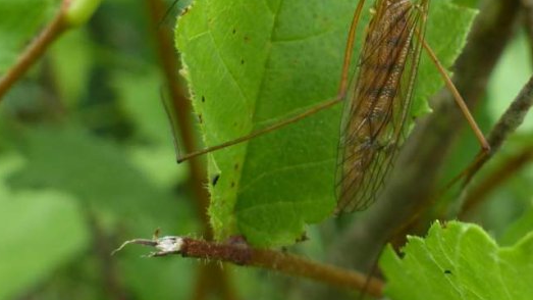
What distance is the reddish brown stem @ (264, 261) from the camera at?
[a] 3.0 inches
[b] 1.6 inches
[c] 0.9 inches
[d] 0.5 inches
[a]
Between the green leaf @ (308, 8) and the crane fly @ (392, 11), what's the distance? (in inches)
0.5 inches.
